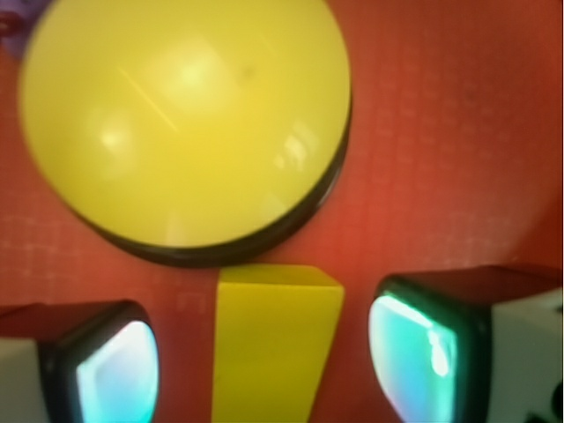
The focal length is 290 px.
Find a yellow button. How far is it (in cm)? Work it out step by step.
Location: (182, 121)
Edge pixels: (23, 123), (345, 123)
Apparent size = 345 - 23 = 322 px
Physical size: about 6.8 cm
Distance from the camera = focal length * physical size / apparent size = 290 * 6.8 / 322 = 6.1 cm
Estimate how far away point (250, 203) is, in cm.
6.0
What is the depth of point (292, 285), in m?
0.070
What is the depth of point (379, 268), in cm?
9.7
